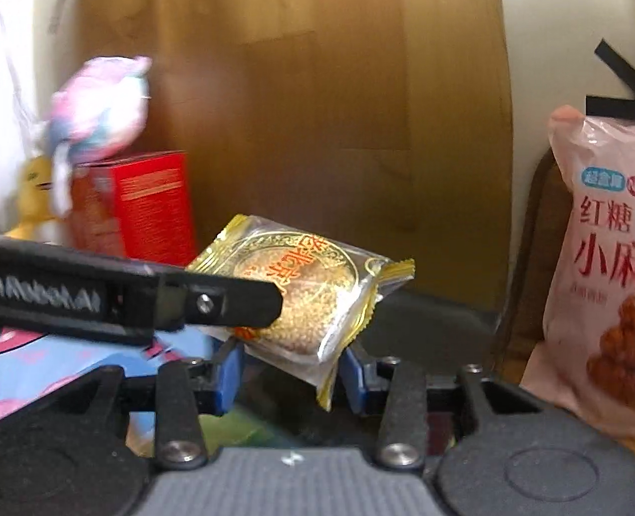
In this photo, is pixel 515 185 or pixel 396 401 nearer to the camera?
pixel 396 401

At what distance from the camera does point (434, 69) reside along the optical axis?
0.266m

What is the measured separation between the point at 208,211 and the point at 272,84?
182 millimetres

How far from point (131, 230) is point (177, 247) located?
0.068 metres

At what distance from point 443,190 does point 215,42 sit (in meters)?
0.294

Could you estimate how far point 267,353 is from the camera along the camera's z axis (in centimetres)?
13.8

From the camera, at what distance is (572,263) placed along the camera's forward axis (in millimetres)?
227

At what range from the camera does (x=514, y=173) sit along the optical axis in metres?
0.278

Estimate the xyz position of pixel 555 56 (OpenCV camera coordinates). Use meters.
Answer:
(0.204, -0.167, 0.232)

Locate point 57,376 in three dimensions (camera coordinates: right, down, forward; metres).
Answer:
(-0.263, 0.123, 0.299)

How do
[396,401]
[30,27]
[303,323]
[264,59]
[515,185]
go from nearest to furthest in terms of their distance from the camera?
[396,401] → [303,323] → [515,185] → [264,59] → [30,27]

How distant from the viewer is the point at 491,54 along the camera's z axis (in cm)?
23.9

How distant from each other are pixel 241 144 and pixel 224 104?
0.052 metres

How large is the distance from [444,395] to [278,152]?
0.327m

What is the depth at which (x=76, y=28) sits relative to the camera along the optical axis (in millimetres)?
456

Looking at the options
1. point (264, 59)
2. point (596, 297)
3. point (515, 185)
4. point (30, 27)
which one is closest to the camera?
point (596, 297)

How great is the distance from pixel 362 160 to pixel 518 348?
230mm

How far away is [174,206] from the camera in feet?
1.328

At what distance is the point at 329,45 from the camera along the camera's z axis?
0.301m

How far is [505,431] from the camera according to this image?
0.058 metres

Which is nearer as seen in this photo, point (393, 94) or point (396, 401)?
point (396, 401)

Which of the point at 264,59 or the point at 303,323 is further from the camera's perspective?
the point at 264,59

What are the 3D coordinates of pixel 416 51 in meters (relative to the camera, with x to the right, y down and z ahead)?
(0.085, -0.170, 0.268)
